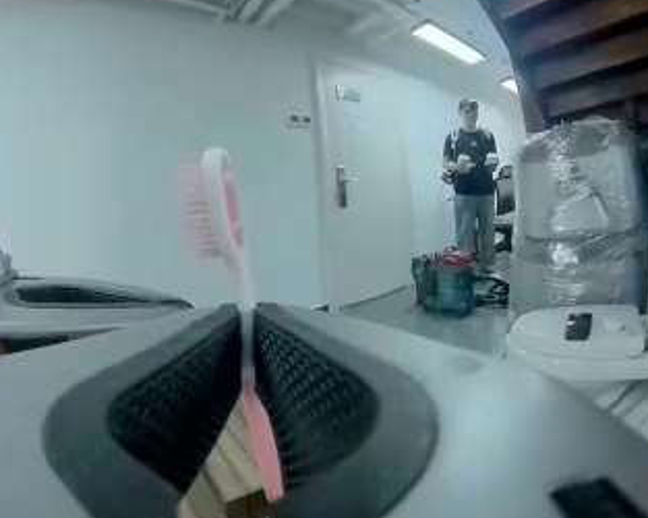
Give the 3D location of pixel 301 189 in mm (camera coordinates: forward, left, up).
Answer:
(2324, 162, 514)

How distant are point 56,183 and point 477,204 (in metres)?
3.23

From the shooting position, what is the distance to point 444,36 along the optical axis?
240.2 cm

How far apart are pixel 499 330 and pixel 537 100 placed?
1532mm

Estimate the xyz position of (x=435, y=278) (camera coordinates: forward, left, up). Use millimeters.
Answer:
(2641, -904, -180)

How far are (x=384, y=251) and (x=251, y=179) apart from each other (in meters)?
1.49

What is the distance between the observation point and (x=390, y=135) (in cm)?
292.5

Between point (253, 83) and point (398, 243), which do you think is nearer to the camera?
point (253, 83)

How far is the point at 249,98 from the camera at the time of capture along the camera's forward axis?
1.95m

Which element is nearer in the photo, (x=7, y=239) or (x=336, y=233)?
(x=7, y=239)

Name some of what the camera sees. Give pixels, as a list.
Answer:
- person (468, 154)
- toothbrush (214, 210)

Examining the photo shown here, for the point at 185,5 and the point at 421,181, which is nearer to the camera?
the point at 185,5

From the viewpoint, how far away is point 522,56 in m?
1.57

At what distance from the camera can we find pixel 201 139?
1776 mm

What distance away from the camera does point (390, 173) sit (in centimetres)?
295.8

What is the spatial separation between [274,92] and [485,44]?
2953 millimetres

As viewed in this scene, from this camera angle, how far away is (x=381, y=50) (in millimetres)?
2789

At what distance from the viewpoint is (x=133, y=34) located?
4.429 feet
